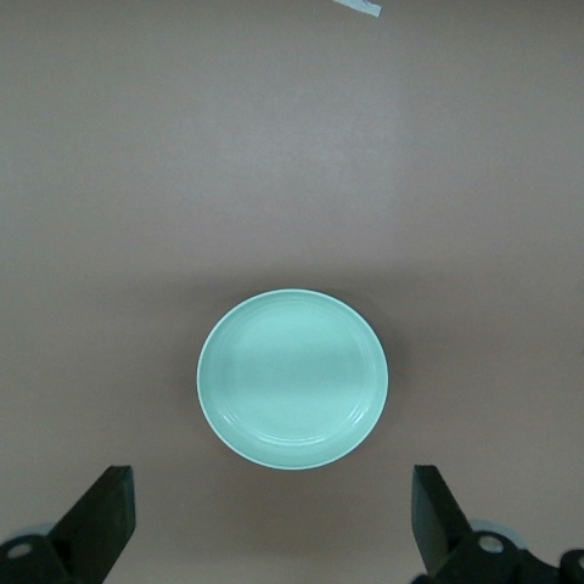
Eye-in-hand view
Say how far the tool tip is from the green plate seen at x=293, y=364. In inches, please. Answer in JSON. Answer: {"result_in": 13.4}
